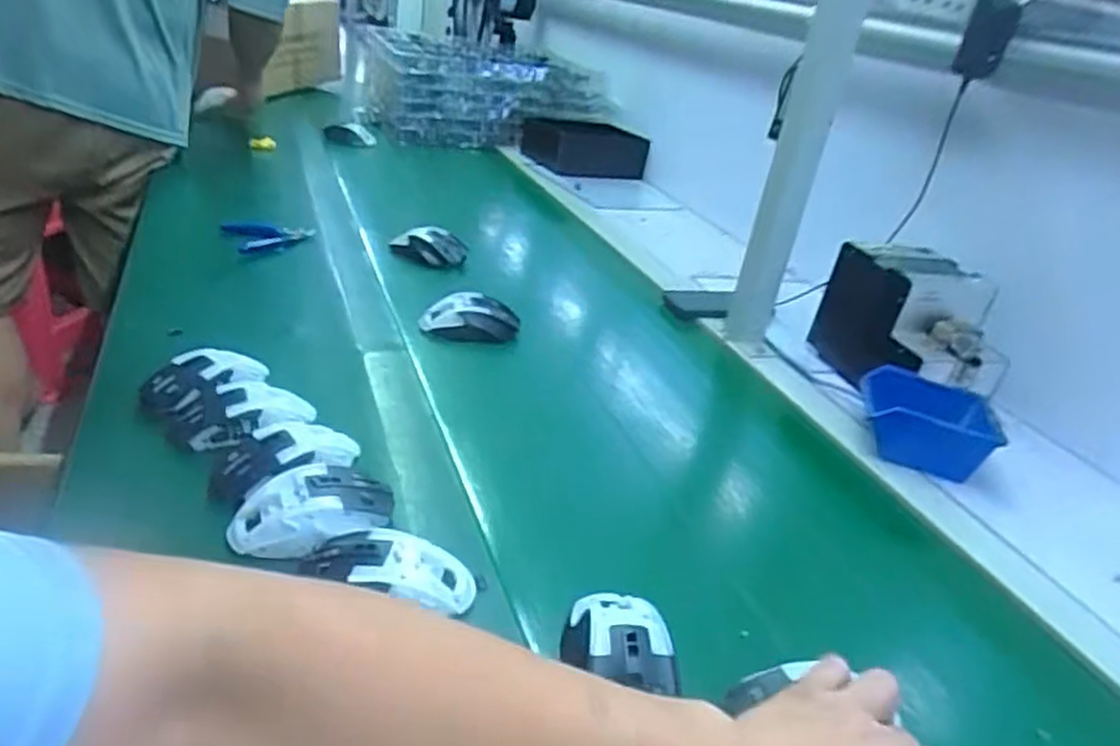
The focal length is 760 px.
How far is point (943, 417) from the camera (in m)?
0.74
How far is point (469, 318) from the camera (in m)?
0.87
